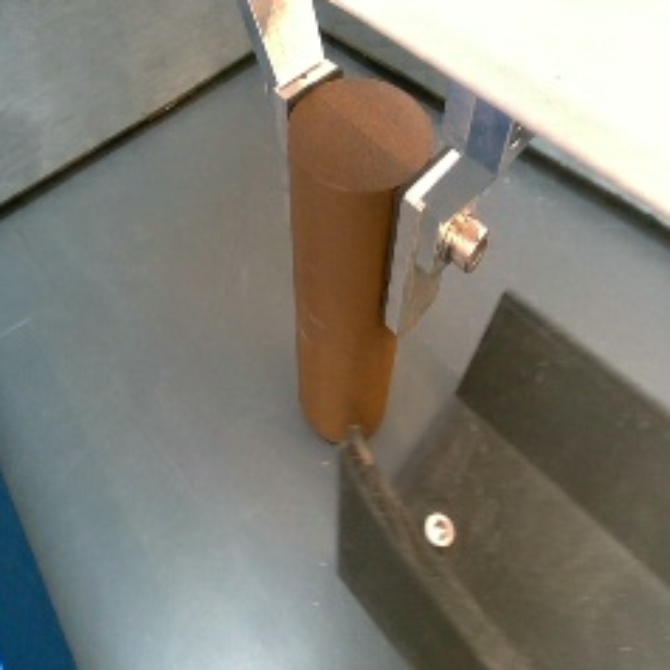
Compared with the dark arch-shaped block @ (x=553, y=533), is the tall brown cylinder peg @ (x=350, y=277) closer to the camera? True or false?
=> True
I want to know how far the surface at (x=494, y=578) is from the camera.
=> 158 mm
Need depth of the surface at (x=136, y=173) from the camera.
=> 281 mm
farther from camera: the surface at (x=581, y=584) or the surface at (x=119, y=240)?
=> The surface at (x=119, y=240)
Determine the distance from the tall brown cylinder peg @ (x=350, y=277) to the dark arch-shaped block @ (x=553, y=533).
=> 108 mm
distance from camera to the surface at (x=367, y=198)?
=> 118 mm
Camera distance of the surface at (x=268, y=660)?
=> 150 mm
